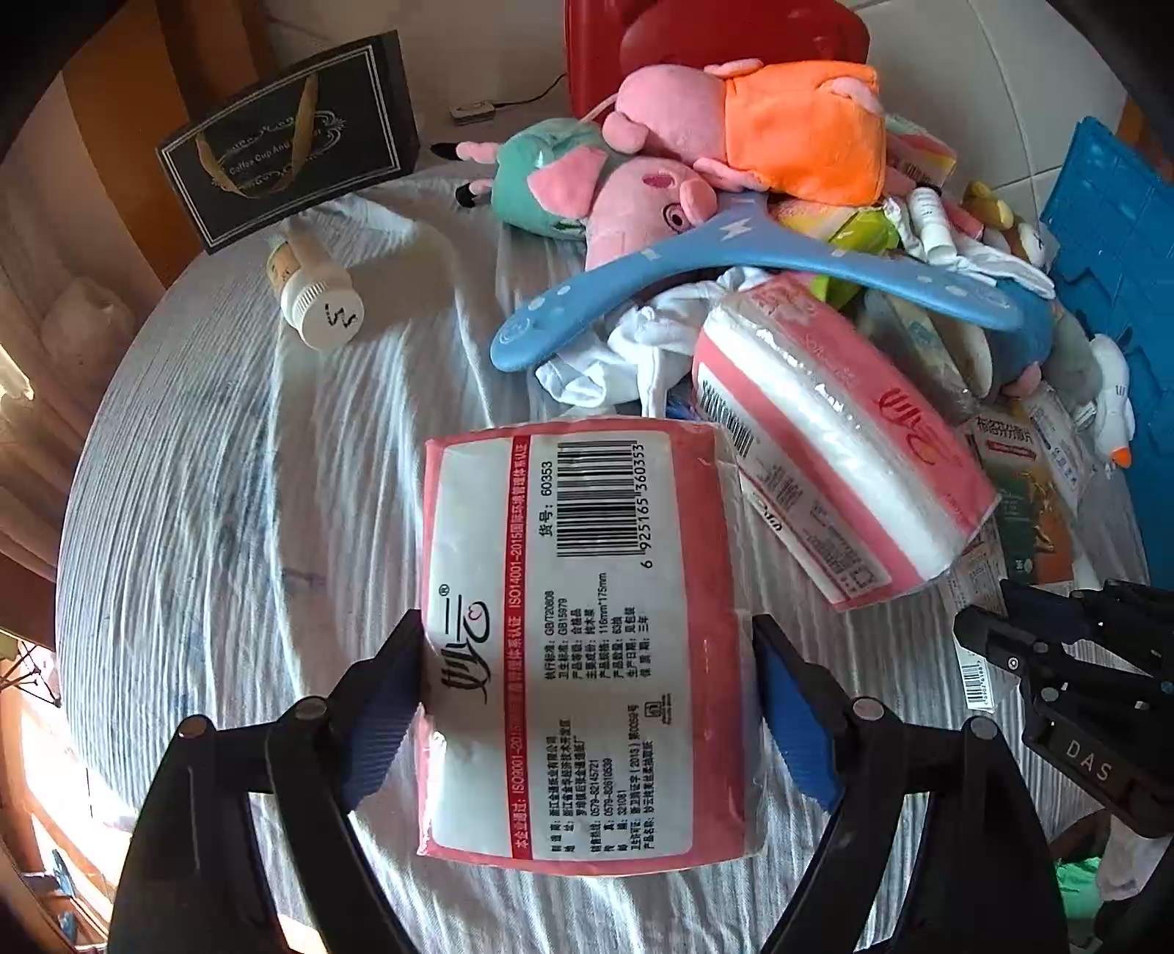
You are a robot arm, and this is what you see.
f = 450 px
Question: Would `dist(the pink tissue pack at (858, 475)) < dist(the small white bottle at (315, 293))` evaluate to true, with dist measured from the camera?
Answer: yes

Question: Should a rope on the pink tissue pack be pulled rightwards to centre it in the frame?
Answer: no

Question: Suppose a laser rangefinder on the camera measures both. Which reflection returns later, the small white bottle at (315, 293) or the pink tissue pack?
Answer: the small white bottle

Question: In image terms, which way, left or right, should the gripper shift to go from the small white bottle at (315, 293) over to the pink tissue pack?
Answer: right

